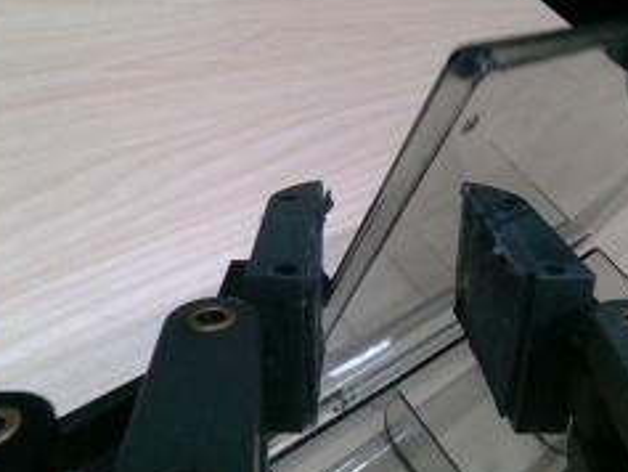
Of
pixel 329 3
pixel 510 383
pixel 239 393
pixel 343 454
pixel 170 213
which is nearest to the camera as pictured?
pixel 239 393

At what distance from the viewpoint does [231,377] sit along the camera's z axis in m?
0.064

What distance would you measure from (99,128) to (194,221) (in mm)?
67

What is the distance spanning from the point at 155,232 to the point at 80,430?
187mm

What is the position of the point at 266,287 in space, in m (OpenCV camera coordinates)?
(-0.007, 0.007, 0.082)

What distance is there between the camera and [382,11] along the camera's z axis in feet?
1.393

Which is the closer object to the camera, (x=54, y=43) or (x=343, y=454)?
(x=343, y=454)

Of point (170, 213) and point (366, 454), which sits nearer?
point (366, 454)

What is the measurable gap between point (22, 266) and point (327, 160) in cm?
15.2

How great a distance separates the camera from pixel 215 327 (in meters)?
0.073

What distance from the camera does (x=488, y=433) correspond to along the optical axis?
0.229 metres

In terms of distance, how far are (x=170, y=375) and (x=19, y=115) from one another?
0.244 metres

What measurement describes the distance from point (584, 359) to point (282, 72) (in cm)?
29.6

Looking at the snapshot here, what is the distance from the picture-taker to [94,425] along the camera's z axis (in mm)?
68

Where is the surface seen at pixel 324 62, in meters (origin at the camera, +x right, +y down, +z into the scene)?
(0.007, -0.109, 0.362)

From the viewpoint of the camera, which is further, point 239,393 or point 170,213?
point 170,213

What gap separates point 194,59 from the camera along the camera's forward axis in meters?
0.327

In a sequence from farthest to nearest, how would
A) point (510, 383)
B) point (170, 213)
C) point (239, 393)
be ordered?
point (170, 213), point (510, 383), point (239, 393)

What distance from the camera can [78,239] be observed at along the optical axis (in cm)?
23.6

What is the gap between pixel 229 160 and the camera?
0.939 ft

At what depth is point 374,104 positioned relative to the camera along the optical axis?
34.8 centimetres

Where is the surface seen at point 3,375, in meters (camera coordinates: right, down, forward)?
(-0.102, 0.046, 0.197)

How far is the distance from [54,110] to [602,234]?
0.302 metres
